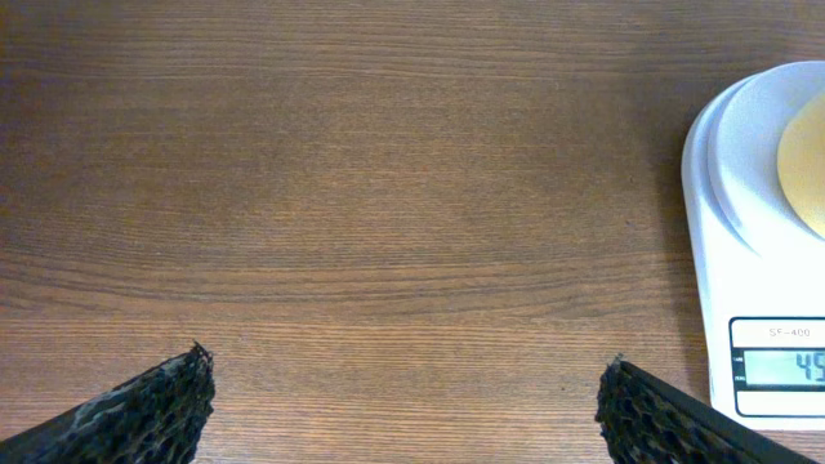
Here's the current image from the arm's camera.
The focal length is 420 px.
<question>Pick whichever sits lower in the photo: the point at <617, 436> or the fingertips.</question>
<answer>the point at <617, 436></answer>
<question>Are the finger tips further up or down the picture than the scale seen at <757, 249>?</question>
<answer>down</answer>
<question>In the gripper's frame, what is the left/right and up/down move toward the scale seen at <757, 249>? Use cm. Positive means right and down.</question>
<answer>(20.1, 4.3)</answer>
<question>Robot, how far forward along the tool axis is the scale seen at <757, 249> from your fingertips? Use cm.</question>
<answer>14.2</answer>
